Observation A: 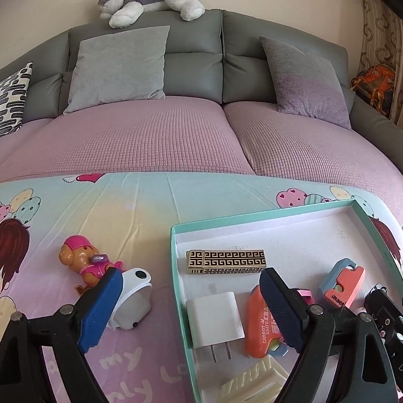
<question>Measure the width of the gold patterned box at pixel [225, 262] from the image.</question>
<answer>23 millimeters.</answer>
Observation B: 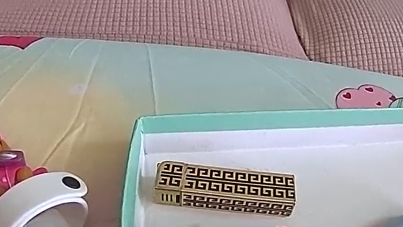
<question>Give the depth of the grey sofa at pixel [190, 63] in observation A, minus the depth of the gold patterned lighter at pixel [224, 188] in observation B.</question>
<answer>425 millimeters.</answer>
